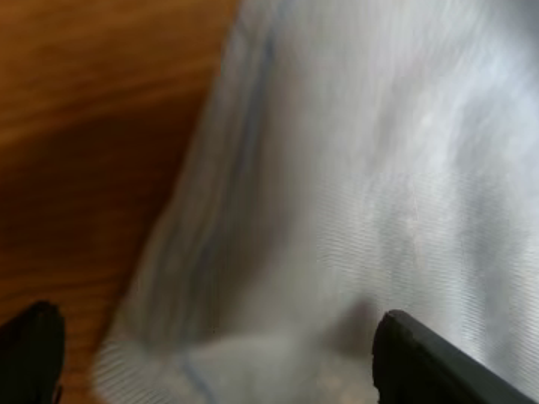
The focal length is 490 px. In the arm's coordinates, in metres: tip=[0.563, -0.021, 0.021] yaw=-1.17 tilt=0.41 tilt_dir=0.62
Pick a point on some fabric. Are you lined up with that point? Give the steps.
Fabric: at (442, 170)
Where the gripper would land: (227, 291)
Error right in the image ≈ 0.049 m
Error up in the image ≈ 0.029 m
Image right, in the arm's axes = (cos(yaw), sin(yaw)) = (cos(-1.17), sin(-1.17)) = (0.390, -0.921)
Image up, in the arm's axes = (-sin(yaw), cos(yaw)) = (0.921, 0.390)
Move = error right × image right + error up × image up = 0.049 × (0.390, -0.921) + 0.029 × (0.921, 0.390) = (0.046, -0.034) m
New position = tip + move = (0.563, -0.021) + (0.046, -0.034) = (0.609, -0.055) m
Distance to move = √(0.046² + (-0.034)²) = 0.057 m
Lined up (within 0.02 m)? 0.057 ≥ 0.02, so no
